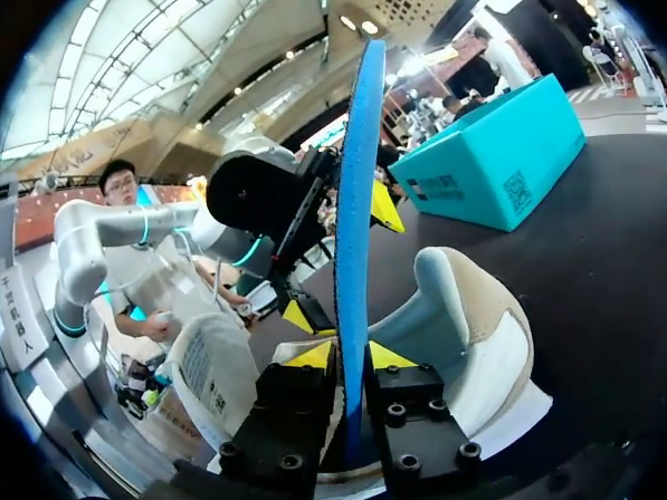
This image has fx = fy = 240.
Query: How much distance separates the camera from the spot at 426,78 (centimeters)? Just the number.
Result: 438.7
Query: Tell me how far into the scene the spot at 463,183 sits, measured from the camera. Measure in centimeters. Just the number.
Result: 28.1
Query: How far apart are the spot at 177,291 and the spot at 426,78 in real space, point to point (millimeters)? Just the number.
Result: 6415
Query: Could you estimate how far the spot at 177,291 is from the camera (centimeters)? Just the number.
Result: 73.9
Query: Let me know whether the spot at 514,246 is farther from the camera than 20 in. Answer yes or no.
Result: no
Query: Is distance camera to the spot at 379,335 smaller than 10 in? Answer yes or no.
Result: yes
